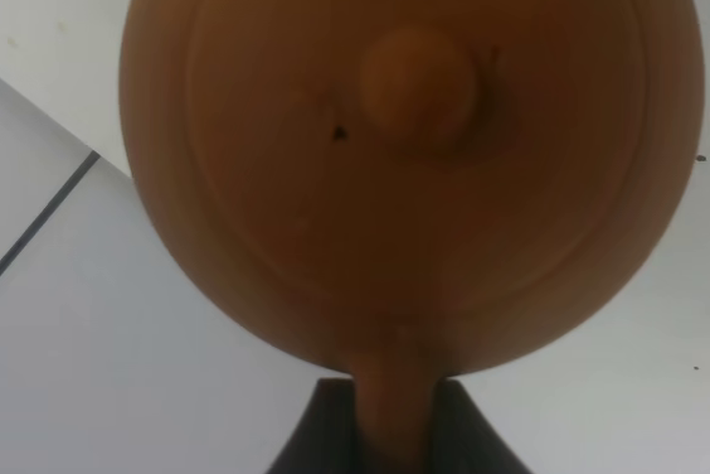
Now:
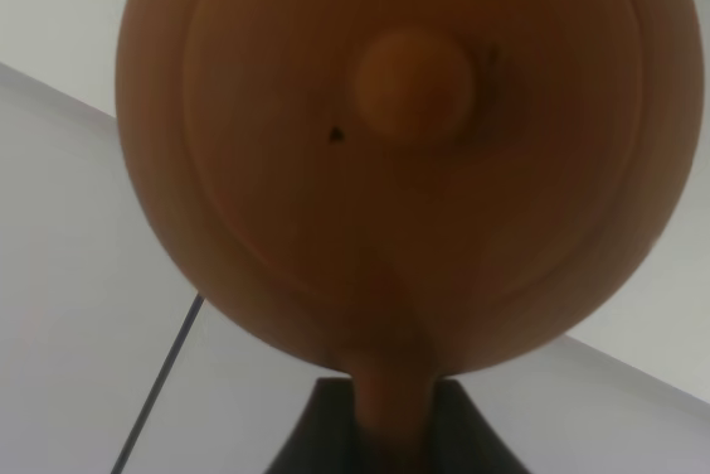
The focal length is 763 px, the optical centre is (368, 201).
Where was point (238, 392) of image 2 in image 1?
[24, 374]
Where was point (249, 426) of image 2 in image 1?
[28, 413]
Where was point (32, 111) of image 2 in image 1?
out of view
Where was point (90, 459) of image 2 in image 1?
out of view
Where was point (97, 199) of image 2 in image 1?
out of view
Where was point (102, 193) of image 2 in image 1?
out of view
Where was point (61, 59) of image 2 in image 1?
out of view
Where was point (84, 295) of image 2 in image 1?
out of view
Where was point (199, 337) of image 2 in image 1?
out of view
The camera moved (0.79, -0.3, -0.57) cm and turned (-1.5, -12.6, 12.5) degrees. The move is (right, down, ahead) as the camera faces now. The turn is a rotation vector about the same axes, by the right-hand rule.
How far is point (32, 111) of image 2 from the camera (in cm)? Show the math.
Same point in image 1: out of view, so can't triangulate
Depth ≈ 35.2 cm
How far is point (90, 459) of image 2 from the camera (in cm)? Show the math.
Same point in image 1: out of view, so can't triangulate
Depth ≈ 37.1 cm
